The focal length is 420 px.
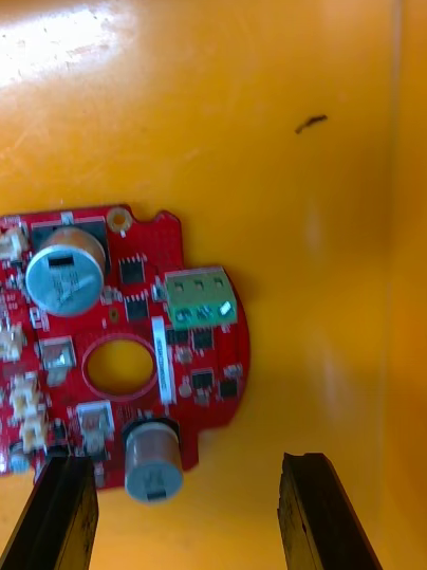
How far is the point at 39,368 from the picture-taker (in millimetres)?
110

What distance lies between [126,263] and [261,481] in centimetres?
9.5

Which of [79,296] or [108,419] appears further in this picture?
[108,419]

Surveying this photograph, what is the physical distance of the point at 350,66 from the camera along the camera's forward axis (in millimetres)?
94

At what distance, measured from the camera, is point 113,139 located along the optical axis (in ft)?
0.322

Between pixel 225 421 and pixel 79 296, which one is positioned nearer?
pixel 79 296

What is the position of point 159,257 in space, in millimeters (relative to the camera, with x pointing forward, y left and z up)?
(106, 14, 7)

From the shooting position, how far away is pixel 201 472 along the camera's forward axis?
145 millimetres

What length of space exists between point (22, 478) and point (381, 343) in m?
0.127

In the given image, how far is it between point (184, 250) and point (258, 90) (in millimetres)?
43

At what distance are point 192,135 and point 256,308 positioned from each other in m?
0.050

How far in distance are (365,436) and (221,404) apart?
0.051 meters

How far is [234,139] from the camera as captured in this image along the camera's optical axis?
0.100 metres

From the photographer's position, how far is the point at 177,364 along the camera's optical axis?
4.67 inches

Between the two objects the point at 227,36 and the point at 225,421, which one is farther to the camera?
the point at 225,421

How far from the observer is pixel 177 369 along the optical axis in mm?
119

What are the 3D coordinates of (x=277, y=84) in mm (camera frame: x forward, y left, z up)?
(95, -15, 47)

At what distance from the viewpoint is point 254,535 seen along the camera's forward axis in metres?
0.160

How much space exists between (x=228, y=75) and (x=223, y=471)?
0.405ft

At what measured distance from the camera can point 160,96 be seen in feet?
0.311

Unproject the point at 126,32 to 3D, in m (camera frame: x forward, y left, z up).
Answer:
(0.088, 0.019, 0.056)
